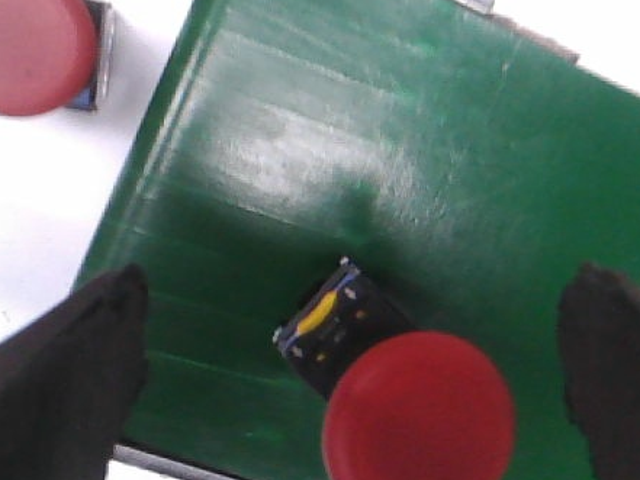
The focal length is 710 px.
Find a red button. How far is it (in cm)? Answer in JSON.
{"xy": [420, 418], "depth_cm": 15.5}
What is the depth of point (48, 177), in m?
0.254
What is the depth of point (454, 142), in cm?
21.2
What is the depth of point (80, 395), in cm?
9.2
